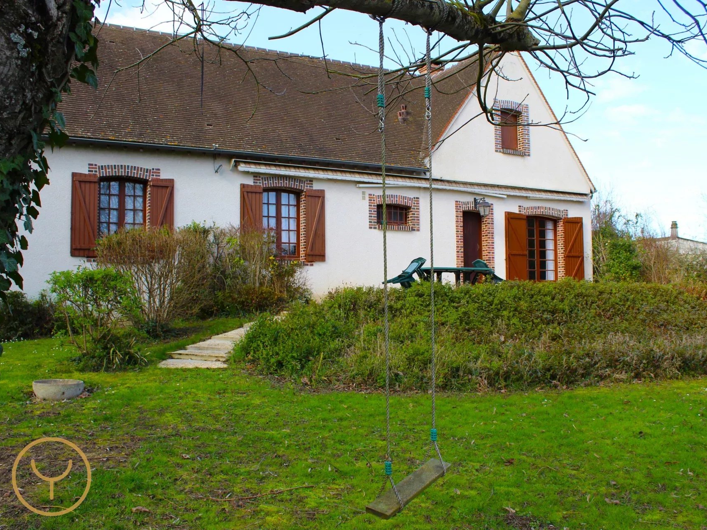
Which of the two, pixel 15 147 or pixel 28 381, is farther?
pixel 28 381

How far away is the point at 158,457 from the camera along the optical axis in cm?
414

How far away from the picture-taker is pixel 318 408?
5.53m

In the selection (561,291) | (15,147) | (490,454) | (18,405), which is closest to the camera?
(15,147)

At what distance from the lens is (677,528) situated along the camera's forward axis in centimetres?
330

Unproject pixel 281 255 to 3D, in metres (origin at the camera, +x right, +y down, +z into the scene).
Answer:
(-1.52, -0.20, 12.23)

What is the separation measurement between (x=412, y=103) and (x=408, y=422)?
12425mm

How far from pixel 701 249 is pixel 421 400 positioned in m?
12.9

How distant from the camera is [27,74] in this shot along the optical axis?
2144 millimetres

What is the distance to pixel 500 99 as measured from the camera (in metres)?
15.1

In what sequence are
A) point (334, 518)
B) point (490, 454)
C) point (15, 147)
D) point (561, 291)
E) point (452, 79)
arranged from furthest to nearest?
point (452, 79)
point (561, 291)
point (490, 454)
point (334, 518)
point (15, 147)

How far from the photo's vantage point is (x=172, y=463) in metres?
4.05

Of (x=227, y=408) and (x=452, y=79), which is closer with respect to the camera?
(x=227, y=408)

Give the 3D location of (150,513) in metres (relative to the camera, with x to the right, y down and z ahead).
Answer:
(-1.17, 1.43, 3.34)

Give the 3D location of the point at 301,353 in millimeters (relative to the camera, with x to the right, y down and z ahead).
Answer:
(-631, 1079, 7009)

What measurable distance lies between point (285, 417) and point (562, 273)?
12.1 metres

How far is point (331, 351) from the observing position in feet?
23.4

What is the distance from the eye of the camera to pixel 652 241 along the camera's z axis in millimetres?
15267

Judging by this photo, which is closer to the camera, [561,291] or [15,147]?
[15,147]

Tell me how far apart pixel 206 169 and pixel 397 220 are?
180 inches

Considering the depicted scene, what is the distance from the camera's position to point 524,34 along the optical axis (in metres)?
3.74

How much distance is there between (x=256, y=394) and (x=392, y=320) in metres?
2.58

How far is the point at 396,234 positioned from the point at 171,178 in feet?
16.8
